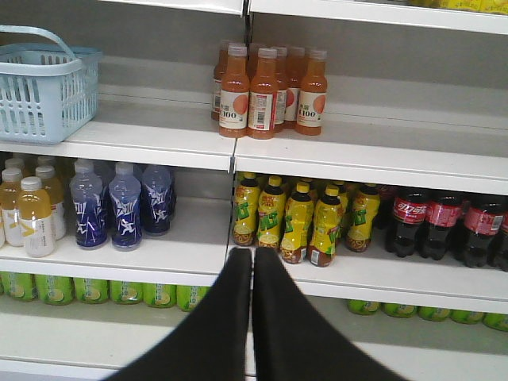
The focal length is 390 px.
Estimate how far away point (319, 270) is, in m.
0.949
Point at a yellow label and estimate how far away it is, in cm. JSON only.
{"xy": [271, 209], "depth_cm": 93.5}
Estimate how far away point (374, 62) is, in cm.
104.2
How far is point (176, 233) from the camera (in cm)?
104.7
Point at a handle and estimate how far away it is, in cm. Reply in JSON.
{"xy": [36, 29], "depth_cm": 67.4}
